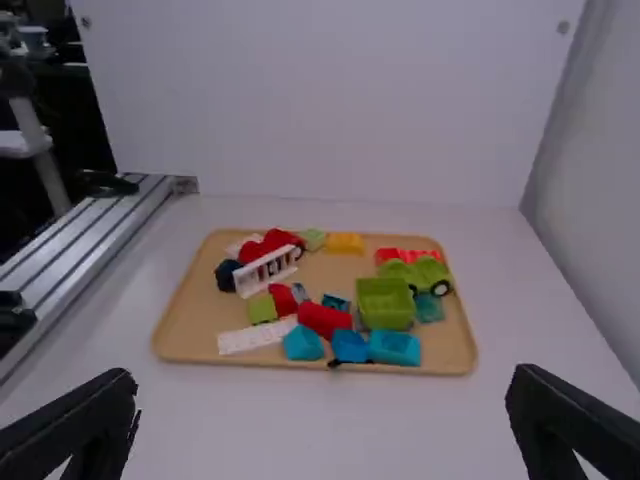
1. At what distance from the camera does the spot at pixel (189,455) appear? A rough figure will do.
It's 36 cm away.
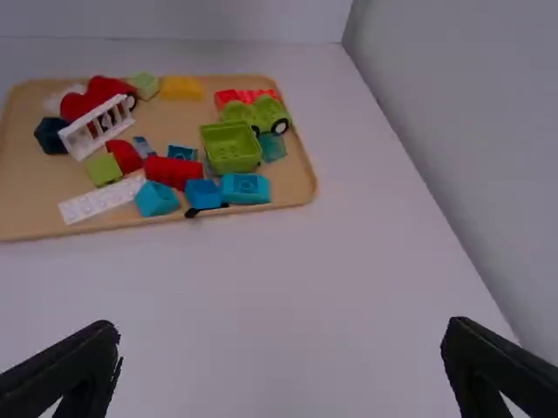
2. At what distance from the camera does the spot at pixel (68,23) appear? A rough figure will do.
It's 55 cm away.
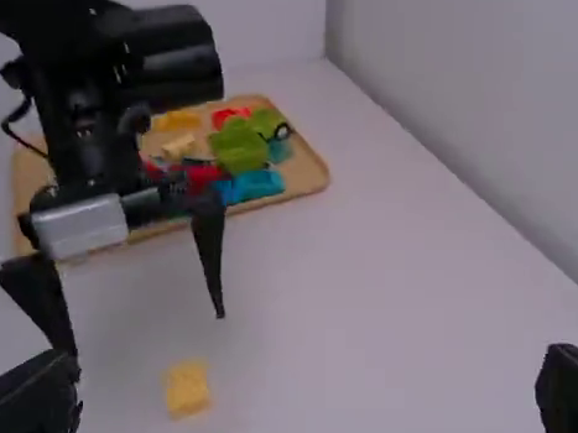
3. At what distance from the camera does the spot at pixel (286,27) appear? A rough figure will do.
It's 89 cm away.
